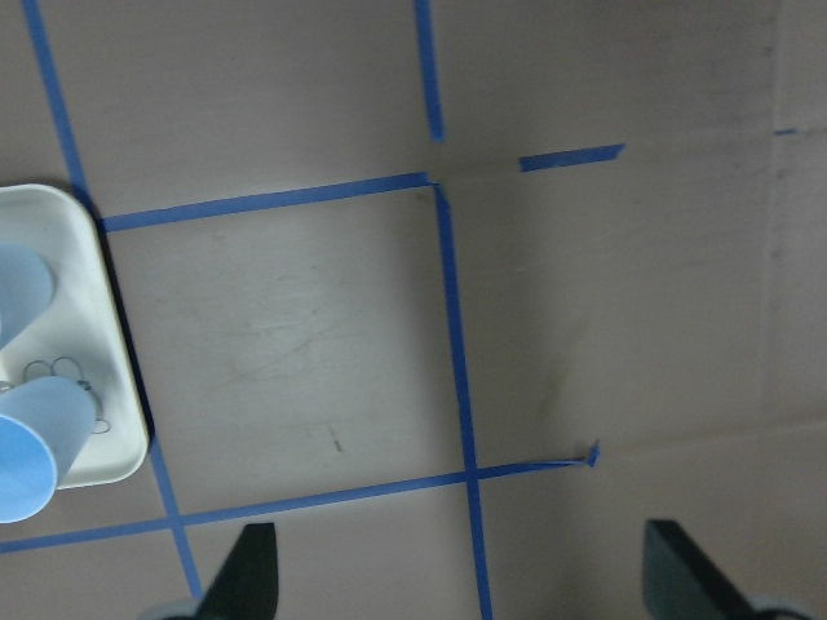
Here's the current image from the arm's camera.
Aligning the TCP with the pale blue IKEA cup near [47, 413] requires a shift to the left.
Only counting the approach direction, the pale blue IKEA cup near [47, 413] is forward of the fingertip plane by 22.0 cm.
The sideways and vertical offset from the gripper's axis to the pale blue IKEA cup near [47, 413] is 25.0 cm left and 3.1 cm down.
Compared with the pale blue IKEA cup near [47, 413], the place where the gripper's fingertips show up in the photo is lower.
